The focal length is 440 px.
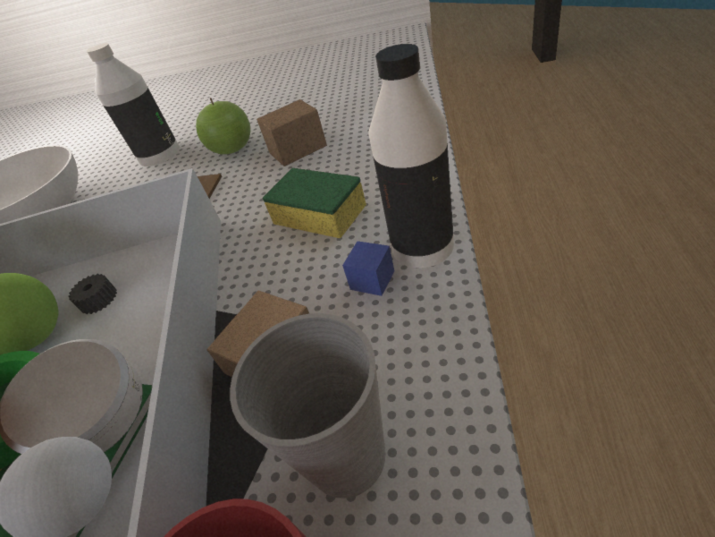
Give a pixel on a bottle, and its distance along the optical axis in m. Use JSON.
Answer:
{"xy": [411, 161], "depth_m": 0.330}

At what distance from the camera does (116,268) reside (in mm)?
501

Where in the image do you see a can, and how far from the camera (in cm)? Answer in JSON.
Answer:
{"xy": [71, 396], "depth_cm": 30.4}

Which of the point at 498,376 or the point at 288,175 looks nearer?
the point at 498,376

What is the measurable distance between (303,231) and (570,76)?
2.312 m

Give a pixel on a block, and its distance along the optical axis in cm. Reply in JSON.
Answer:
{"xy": [369, 268], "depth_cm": 37.6}

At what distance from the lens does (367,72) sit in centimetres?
76.9

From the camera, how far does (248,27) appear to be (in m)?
0.920

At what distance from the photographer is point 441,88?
8.064 feet

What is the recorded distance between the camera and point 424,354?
13.48 inches

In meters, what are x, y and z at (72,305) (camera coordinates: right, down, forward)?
(-0.305, 0.040, 0.470)

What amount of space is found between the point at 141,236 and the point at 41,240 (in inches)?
4.14

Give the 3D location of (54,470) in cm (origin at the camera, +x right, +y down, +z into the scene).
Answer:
(-16.9, 11.2, 24.4)

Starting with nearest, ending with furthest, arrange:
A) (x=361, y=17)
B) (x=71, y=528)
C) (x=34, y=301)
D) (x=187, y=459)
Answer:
1. (x=71, y=528)
2. (x=187, y=459)
3. (x=34, y=301)
4. (x=361, y=17)

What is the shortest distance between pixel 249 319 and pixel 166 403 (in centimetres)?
9.4

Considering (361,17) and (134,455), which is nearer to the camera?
(134,455)

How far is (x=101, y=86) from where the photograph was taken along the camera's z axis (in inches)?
23.68

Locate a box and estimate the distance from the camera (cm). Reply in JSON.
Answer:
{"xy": [292, 132], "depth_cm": 57.4}

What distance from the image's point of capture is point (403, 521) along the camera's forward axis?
264 mm

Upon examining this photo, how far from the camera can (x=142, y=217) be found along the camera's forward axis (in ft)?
1.652

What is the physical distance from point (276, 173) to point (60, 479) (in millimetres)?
426
